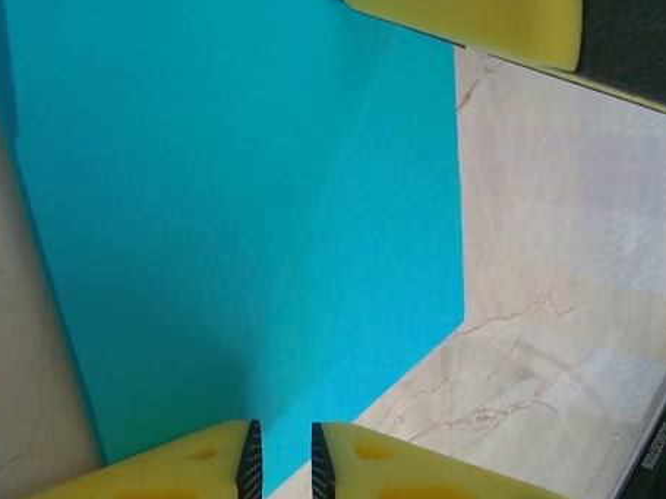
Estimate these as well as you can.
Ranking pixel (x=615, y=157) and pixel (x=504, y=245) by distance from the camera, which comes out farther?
pixel (x=615, y=157)

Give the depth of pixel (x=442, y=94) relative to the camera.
around 121 millimeters

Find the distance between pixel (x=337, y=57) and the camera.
around 95 millimeters

